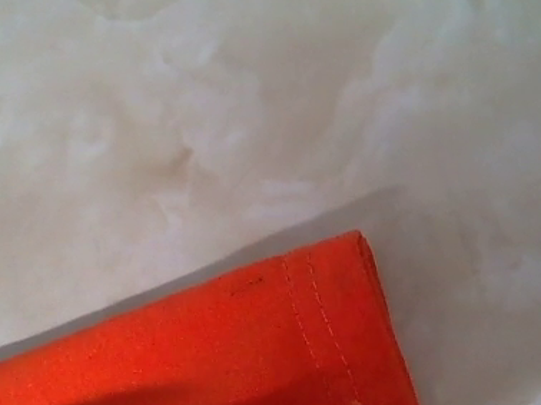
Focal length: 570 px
Query: How far from the point at (490,100) is the point at (387,113)? Report lengths in cm.
Result: 2.6 centimetres.
Query: Between the point at (421,149) and the point at (57,53), how much farther out is the latter? Report lengths in cm.
Result: 3.7 centimetres.
Query: the depth at the point at (490,100)? Report lengths in cm.
Result: 14.1 centimetres.
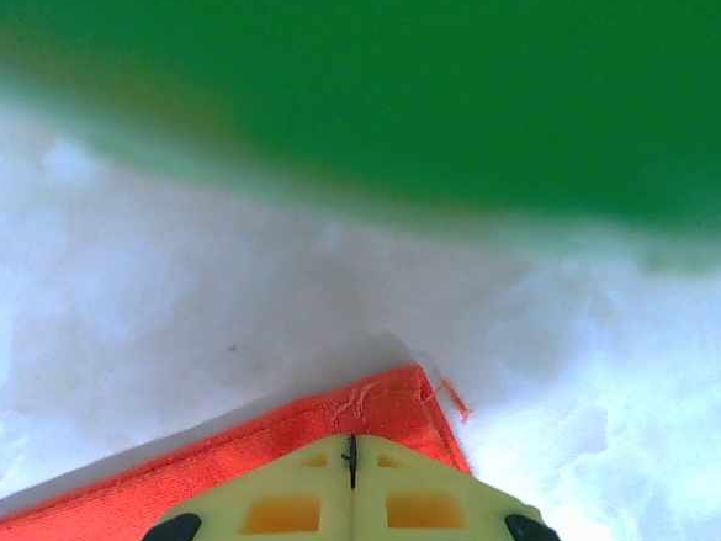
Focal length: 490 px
Query: How far from the point at (35,170) is the point at (656,479)? Report lengths in cm.
Result: 15.0 centimetres.
Query: the depth at the point at (598,109)? Report lengths in cm.
Result: 10.4 centimetres.
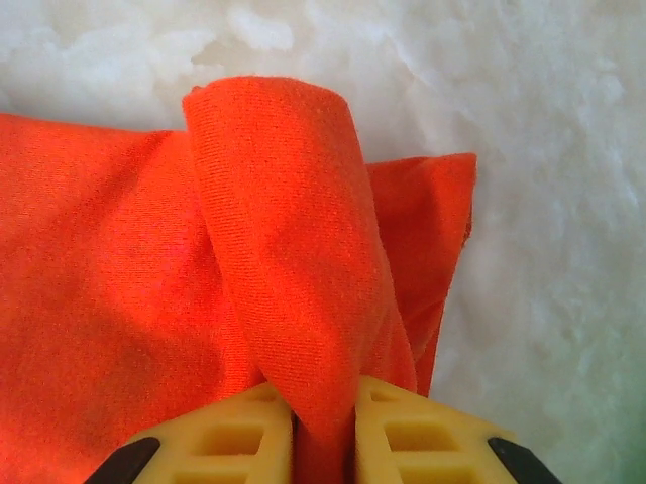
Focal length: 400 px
Query: How far from the point at (371,315) is the point at (175,88)? Report lengths in cm.
Result: 11.6 centimetres.
Query: the depth at the point at (175,88)? Report lengths in cm.
Result: 14.5 centimetres.
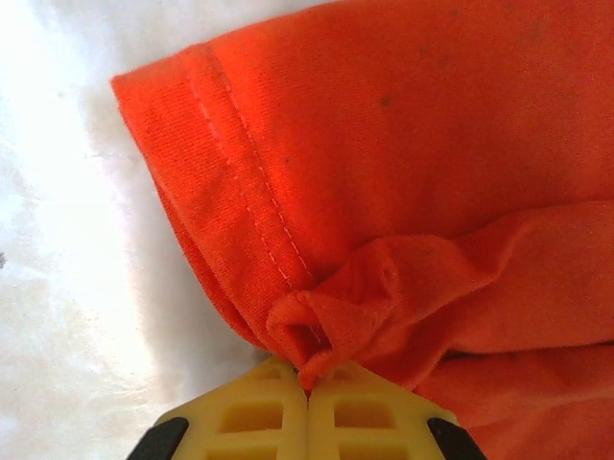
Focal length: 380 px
Query: How far from the point at (355,243) is the point at (342,95)? Report lengths in cm.
Result: 3.2 centimetres.
Query: the depth at the point at (562,300)? Report lengths in cm.
Result: 9.6 centimetres.
